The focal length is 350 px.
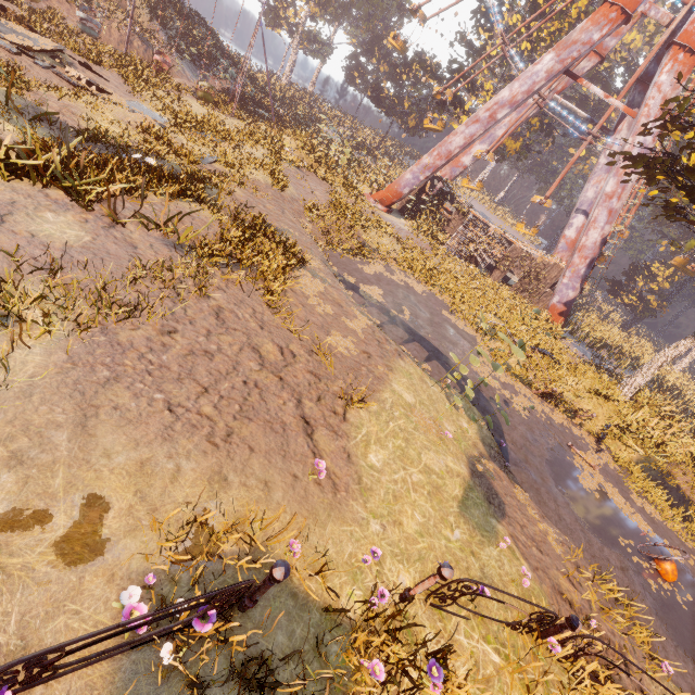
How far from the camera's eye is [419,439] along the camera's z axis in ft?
22.9

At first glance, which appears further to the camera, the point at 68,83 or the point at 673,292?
the point at 673,292

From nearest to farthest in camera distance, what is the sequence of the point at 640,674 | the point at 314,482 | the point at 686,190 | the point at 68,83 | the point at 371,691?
1. the point at 371,691
2. the point at 314,482
3. the point at 640,674
4. the point at 686,190
5. the point at 68,83

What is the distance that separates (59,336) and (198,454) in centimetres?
244

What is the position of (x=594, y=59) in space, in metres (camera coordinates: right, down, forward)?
(17.14, -20.00, 24.11)

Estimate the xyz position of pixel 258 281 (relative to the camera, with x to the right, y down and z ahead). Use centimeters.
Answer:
(-210, -156, 825)

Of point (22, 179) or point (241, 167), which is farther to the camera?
point (241, 167)

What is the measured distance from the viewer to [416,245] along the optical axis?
22.0 m

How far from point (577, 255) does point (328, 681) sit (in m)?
26.1

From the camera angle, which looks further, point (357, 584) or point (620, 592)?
point (620, 592)

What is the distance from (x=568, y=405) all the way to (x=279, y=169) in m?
16.4

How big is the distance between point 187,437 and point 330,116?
54.4 metres

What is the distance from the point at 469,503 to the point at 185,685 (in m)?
5.02

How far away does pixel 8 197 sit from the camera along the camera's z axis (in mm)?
5918

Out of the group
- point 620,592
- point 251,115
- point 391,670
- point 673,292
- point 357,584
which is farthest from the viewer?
point 673,292

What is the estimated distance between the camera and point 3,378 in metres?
3.86

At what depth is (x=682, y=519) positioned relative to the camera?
498 inches

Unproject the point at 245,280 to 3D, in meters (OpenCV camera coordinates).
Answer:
(-2.32, -1.52, 7.93)

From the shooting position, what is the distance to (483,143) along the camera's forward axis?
93.6 ft

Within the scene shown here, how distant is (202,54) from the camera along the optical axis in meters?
28.7

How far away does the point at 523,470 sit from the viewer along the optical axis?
365 inches

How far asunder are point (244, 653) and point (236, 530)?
107 cm

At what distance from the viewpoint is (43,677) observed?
2.38 meters
